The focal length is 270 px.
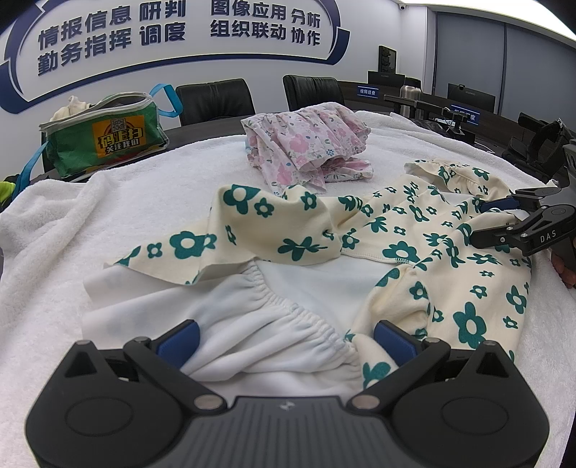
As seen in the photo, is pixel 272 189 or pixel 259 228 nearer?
pixel 259 228

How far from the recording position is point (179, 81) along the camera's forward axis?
75.71 inches

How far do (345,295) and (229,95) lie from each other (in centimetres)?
169.9

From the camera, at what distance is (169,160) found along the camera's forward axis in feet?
1.411

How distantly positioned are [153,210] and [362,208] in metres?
0.228

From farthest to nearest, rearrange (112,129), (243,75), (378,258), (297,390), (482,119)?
(243,75) → (482,119) → (112,129) → (378,258) → (297,390)

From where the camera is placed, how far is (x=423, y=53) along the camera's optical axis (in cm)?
285.6

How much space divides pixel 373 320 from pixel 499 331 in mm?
97

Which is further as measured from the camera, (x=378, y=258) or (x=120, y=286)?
(x=378, y=258)

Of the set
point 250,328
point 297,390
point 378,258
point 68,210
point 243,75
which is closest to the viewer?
point 297,390

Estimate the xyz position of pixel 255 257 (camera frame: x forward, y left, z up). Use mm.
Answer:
(174, 20, 2)

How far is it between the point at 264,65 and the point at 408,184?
2.857 meters

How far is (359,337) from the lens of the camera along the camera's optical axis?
0.126m

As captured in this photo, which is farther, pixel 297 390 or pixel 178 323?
pixel 178 323

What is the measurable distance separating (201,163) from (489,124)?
2490 millimetres

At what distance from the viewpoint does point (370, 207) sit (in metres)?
0.243

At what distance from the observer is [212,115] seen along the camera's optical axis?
140.3 centimetres

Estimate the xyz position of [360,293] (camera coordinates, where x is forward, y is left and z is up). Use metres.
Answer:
(0.168, -0.048, -0.022)

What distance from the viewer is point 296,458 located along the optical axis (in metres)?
0.042

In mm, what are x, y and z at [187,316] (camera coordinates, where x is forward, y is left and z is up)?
(138, 55, -31)

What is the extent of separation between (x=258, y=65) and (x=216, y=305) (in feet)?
9.814

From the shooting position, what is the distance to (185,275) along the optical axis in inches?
6.07

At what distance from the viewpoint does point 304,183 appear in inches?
11.65
